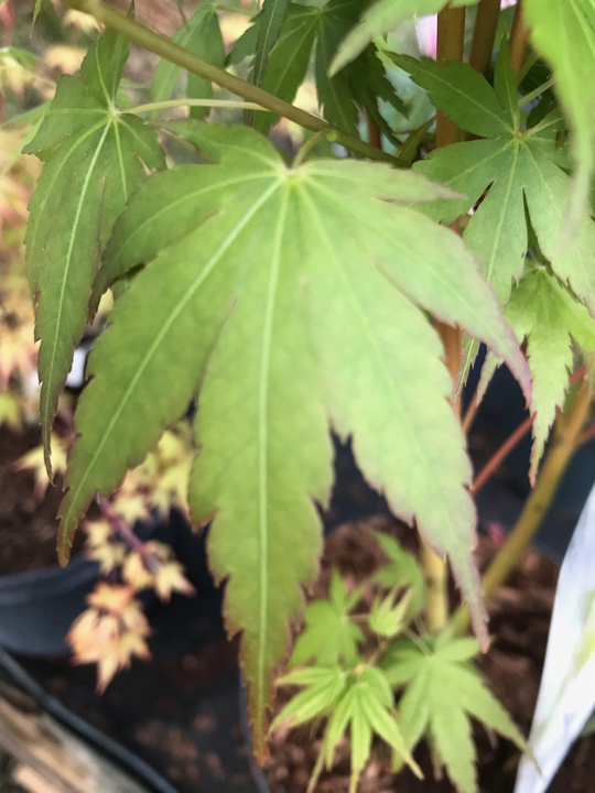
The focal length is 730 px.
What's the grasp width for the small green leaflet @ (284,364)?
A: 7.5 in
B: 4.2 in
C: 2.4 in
C
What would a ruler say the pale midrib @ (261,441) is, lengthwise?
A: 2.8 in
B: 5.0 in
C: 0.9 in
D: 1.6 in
A
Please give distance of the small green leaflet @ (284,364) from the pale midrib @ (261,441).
0.4 in
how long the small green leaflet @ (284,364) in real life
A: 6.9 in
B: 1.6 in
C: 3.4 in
C
